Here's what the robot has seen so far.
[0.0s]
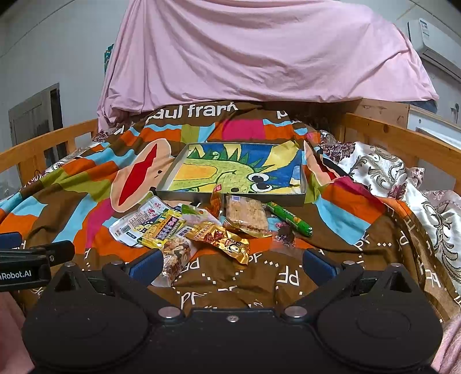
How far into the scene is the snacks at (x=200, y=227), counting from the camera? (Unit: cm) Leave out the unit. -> 35.3
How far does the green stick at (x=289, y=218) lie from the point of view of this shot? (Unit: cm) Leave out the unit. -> 37.1
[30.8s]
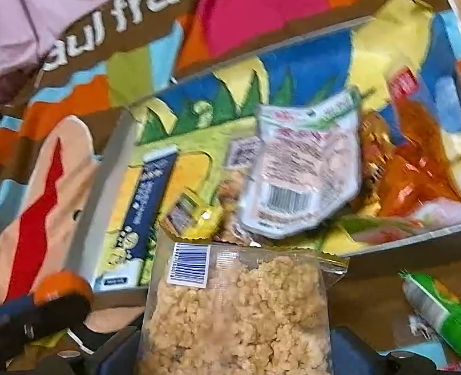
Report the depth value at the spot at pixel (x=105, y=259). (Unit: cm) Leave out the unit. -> 39.0
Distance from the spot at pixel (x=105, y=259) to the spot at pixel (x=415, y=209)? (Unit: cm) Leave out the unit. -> 28.9
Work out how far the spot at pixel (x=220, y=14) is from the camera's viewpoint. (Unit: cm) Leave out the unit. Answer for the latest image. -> 48.8
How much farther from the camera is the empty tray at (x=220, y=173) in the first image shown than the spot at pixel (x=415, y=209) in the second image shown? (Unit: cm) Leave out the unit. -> 39.0
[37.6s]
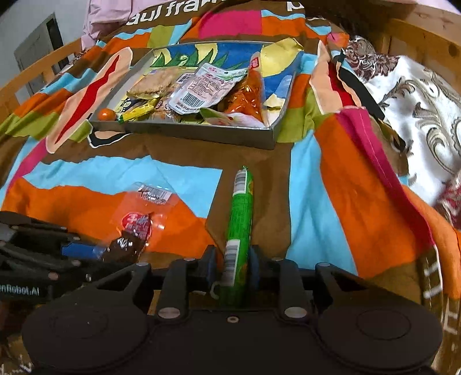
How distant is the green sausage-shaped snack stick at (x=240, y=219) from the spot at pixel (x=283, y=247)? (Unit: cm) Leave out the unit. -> 4.0
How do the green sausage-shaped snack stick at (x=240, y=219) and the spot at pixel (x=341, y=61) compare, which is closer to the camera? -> green sausage-shaped snack stick at (x=240, y=219)
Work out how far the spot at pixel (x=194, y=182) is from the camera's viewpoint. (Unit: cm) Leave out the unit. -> 20.9
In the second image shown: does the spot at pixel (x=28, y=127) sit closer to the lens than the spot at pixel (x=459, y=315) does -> No
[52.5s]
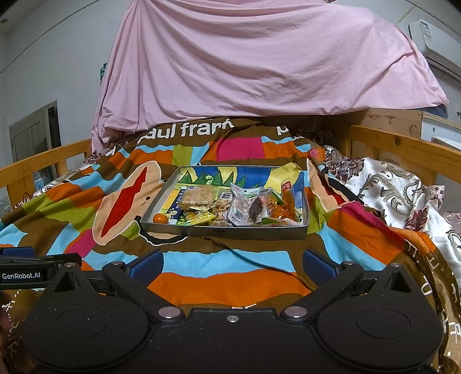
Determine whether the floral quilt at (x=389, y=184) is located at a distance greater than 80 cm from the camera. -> No
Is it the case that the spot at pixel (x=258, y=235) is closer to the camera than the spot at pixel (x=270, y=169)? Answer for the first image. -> Yes
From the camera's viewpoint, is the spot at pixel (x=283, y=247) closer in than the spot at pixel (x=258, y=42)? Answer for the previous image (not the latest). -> Yes
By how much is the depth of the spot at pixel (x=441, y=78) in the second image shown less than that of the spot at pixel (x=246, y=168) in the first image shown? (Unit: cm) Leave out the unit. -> 31.9
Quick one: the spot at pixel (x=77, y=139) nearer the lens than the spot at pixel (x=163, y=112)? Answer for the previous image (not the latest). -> No
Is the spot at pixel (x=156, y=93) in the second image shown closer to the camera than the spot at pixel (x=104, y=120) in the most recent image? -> Yes
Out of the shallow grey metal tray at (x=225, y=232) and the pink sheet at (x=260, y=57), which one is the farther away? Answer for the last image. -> pink sheet
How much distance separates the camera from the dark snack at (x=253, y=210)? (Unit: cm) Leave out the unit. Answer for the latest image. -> 44.7
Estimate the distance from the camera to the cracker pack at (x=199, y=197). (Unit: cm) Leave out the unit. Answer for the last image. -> 49.3
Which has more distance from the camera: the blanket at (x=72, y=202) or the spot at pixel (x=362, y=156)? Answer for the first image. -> spot at pixel (x=362, y=156)
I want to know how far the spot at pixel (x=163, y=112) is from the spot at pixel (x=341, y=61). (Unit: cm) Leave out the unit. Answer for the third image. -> 30.8
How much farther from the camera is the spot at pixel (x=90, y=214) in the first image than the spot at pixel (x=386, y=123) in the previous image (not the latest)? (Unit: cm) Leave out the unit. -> 17.9
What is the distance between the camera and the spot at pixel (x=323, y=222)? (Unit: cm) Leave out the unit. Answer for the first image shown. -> 38.6
